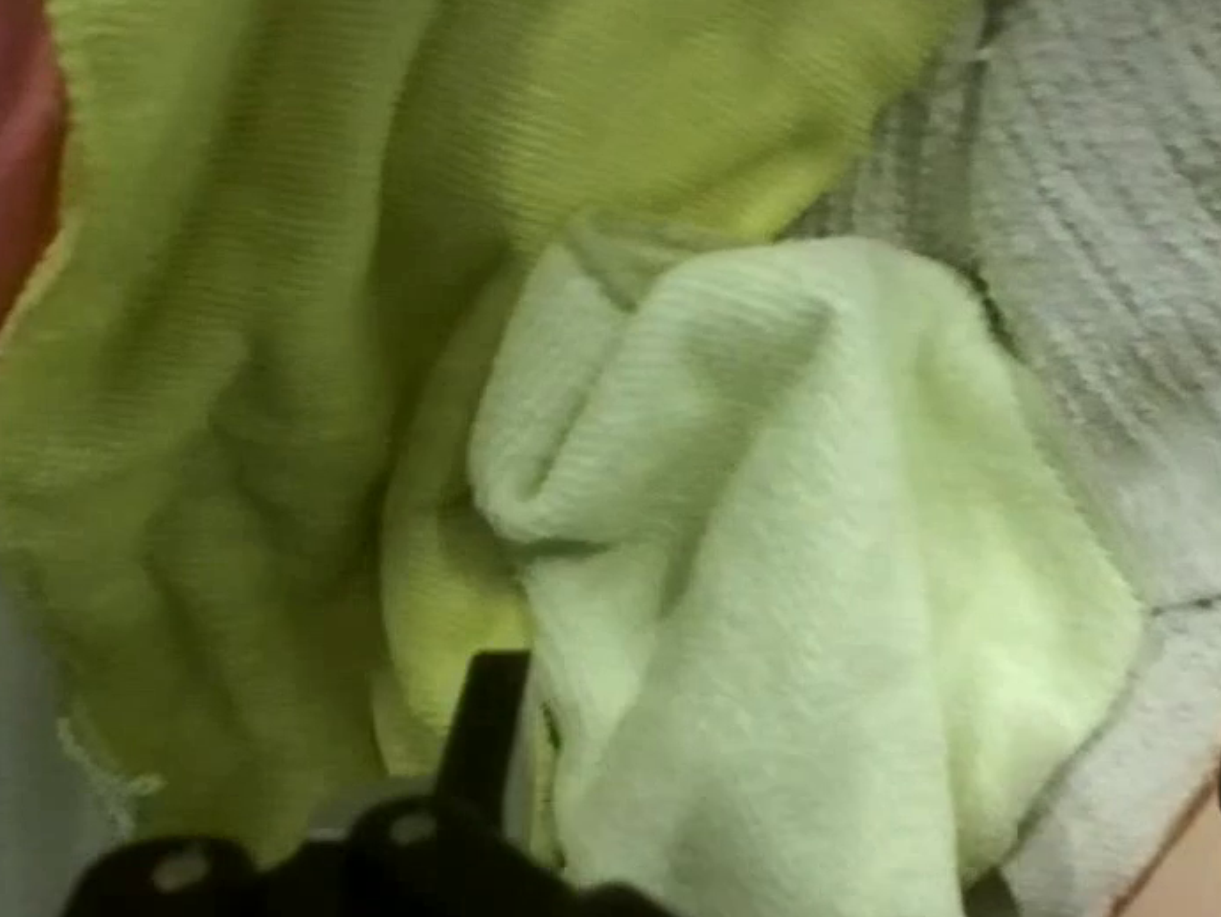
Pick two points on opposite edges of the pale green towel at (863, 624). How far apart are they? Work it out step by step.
Actual span ≈ 10.7 cm
Opposite edges: (471, 434), (1094, 736)
Span in pixels = √((1094 - 471)² + (736 - 434)²) = 692 px
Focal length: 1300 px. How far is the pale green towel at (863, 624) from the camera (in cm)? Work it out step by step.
Depth = focal length × actual span / span in pixels = 1300 × 10.7 / 692 = 20.1 cm
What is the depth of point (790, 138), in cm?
20.7
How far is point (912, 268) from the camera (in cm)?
20.6
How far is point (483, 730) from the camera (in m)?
0.14
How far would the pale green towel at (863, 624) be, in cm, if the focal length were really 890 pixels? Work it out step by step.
Depth = focal length × actual span / span in pixels = 890 × 10.7 / 692 = 13.8 cm
